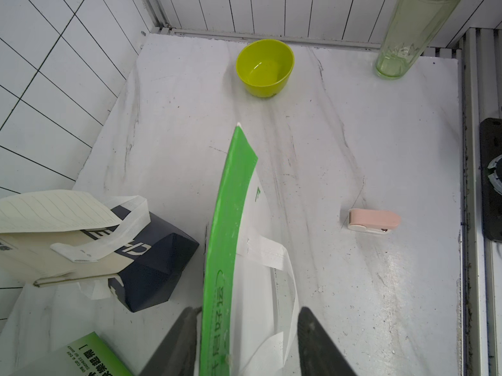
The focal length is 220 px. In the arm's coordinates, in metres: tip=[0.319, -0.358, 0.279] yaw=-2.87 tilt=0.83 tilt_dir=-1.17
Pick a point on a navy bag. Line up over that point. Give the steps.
Navy bag: at (153, 265)
Spot straight below the gripper: (265, 291)
Error right in the picture ≈ -0.125 m
Error up in the picture ≈ 0.031 m
Picture right, in the arm's axes = (cos(yaw), sin(yaw)) = (cos(-2.87), sin(-2.87)) = (-0.963, -0.268)
Picture up, in the arm's axes = (-sin(yaw), cos(yaw)) = (0.268, -0.963)
Move = error right * picture right + error up * picture up = -0.125 * (-0.963, -0.268) + 0.031 * (0.268, -0.963) = (0.129, 0.004) m
New position = tip + move = (0.319, -0.358) + (0.129, 0.004) = (0.448, -0.354) m
Length of the move = sqrt(0.129^2 + 0.004^2) = 0.129 m
Lined up before moving (within 0.02 m)? 0.129 >= 0.02, so no
